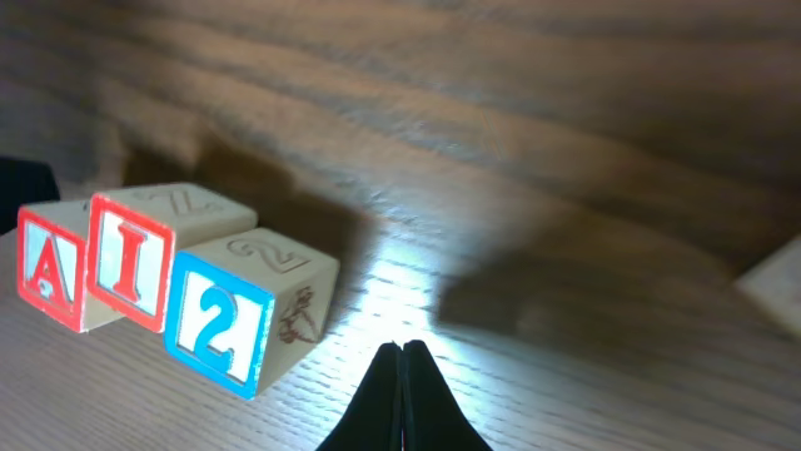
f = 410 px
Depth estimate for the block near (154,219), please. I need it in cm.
9.8 cm
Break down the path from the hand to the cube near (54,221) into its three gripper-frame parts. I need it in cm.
left: 9.6 cm; up: 2.5 cm; forward: 3.0 cm
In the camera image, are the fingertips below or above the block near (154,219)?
below
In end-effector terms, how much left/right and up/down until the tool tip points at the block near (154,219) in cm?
left: 5.9 cm; up: 3.1 cm
